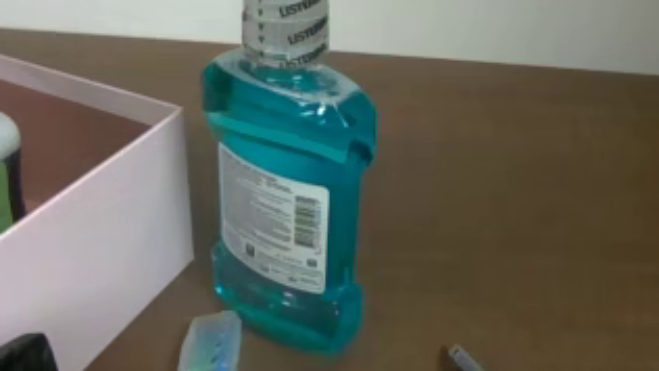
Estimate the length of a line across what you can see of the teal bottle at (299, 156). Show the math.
Actual size ≈ 6.5 cm
Edge pixels: (220, 156), (372, 156)
Apparent size = 372 − 220 = 152 px
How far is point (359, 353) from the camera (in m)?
0.318
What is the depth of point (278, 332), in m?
0.314
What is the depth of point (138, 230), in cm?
31.0
